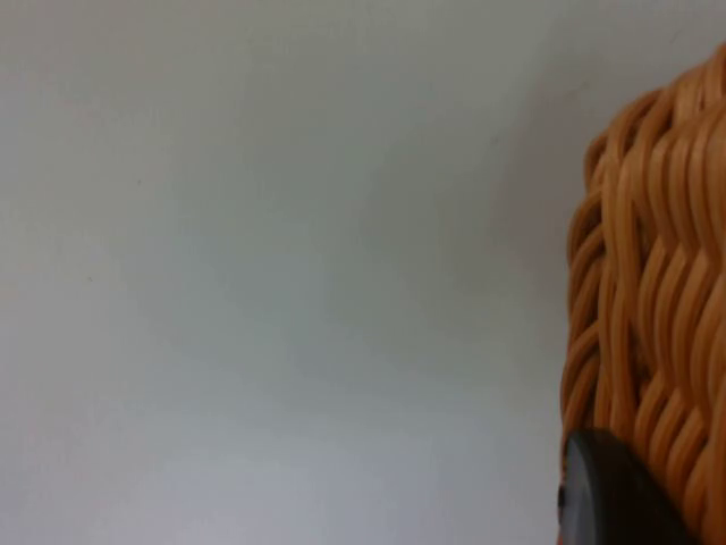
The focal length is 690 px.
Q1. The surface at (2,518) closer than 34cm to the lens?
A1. Yes

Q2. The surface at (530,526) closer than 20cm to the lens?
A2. No

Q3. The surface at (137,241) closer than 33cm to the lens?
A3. Yes

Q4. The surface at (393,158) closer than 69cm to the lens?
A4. Yes

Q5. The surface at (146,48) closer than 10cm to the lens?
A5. No

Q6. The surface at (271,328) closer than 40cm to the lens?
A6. Yes

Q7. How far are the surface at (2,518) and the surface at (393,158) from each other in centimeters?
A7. I'd say 18.9cm.

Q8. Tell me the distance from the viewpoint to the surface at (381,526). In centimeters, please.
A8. Estimated at 28.8cm.

